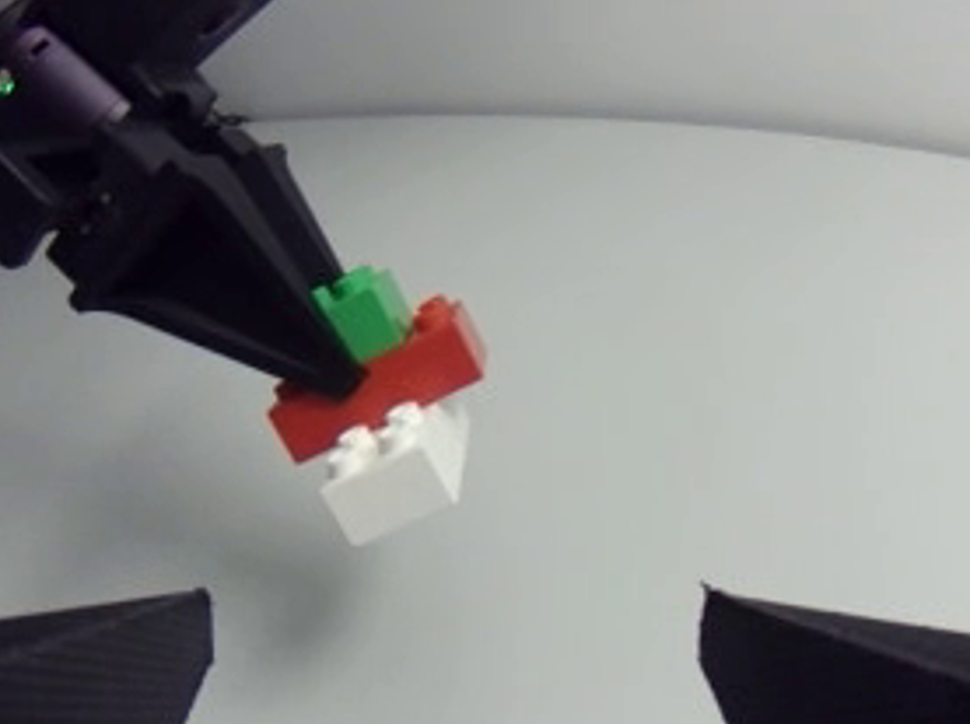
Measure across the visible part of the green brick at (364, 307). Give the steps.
True size ≈ 2.5 cm
Edge pixels: (344, 272), (387, 348)
Apparent size = √((387 - 344)² + (348 - 272)²) = 87 px
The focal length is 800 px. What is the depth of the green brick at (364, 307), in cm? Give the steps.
Distance = focal length × true size / apparent size = 800 × 2.5 / 87 = 23.0 cm
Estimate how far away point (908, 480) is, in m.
0.34
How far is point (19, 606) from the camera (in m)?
0.39
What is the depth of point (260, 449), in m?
0.46
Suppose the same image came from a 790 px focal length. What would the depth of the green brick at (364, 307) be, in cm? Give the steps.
Distance = focal length × true size / apparent size = 790 × 2.5 / 87 = 22.7 cm
